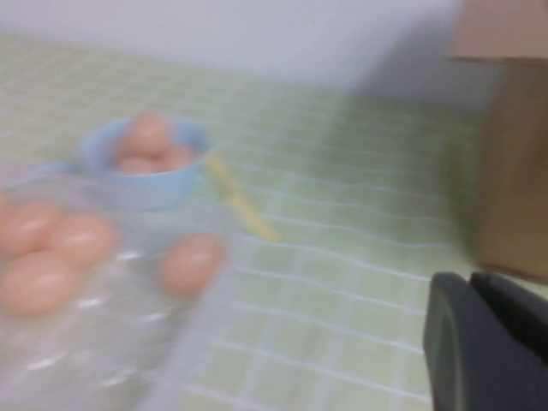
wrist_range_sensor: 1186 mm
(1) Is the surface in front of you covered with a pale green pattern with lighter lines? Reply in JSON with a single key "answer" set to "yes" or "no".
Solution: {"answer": "yes"}
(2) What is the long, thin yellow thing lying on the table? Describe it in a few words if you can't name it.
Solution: A thin yellow stick-like object
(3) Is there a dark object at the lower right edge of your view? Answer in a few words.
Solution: Yes, a dark one.
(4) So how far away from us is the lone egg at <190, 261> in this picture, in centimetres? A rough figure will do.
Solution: It's roughly 39 cm from the lens.
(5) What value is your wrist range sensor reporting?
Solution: My wrist range sensor is reporting 1186 mm.
